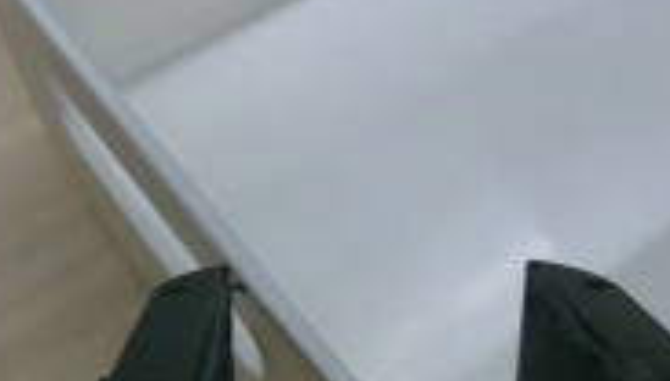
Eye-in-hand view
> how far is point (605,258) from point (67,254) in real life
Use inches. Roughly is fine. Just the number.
6
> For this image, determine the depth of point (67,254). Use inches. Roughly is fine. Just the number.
8
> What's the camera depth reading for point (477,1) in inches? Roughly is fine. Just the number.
10
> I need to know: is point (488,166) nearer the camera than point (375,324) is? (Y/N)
N
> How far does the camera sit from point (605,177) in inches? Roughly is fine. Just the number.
9
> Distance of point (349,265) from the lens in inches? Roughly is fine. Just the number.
8
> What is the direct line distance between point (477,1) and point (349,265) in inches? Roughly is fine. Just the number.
4
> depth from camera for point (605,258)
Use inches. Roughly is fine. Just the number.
8
